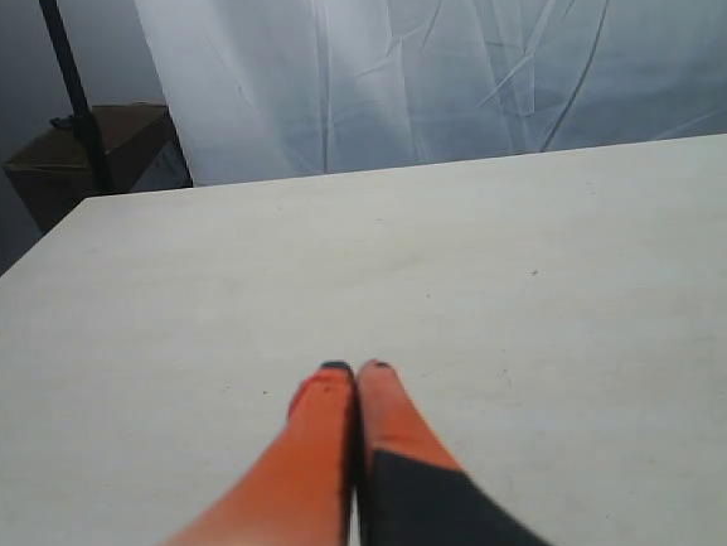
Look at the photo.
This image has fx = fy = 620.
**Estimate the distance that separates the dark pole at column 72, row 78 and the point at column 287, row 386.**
56.8 cm

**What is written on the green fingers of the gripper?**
The fingers are orange and black, with no visible writing.

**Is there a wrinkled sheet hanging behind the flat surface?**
Yes, a wrinkled, pale bluish sheet hangs behind it.

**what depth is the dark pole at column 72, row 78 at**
76.2 cm

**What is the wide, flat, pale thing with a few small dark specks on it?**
It looks like a tabletop.

